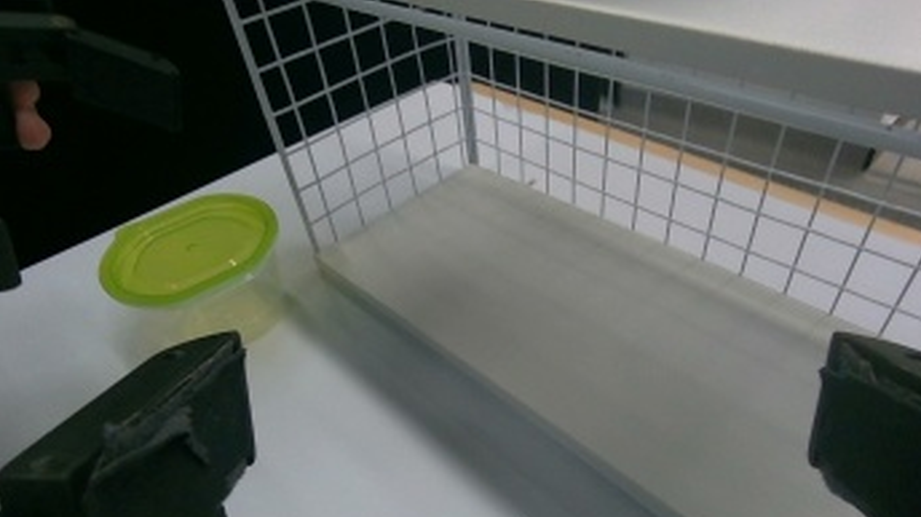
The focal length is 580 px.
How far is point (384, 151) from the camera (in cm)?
52.5
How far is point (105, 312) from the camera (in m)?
0.403
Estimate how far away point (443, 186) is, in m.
0.445
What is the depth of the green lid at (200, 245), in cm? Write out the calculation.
True size ≈ 10.4 cm
Endpoints: (100, 282), (276, 218)
Size in pixels = sqrt((276 - 100)^2 + (282 - 218)^2) = 187 px
Depth = focal length * true size / size in pixels = 580 * 10.4 / 187 = 32.3 cm
